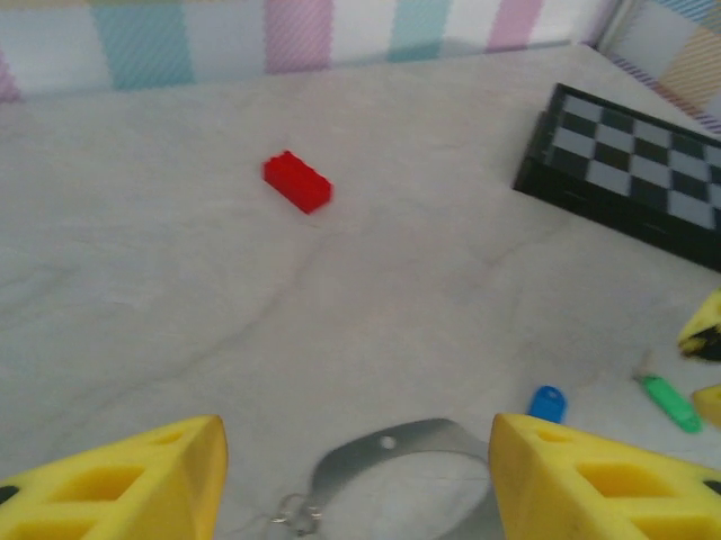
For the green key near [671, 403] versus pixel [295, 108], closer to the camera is the green key near [671, 403].
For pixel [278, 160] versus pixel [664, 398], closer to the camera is pixel [664, 398].
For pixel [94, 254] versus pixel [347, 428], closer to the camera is pixel [347, 428].
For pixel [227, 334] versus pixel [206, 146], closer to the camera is pixel [227, 334].
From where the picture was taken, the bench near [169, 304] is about 32.4 centimetres away.
